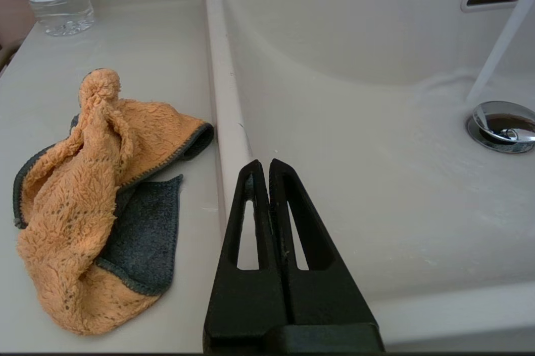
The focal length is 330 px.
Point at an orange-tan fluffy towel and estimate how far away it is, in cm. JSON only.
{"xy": [96, 218], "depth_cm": 17.7}
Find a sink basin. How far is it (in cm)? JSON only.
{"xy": [345, 74], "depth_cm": 37.8}
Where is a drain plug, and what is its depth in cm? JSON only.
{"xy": [506, 127], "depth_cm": 31.1}
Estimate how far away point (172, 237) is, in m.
0.213
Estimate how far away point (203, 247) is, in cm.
20.9
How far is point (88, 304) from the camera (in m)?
0.173
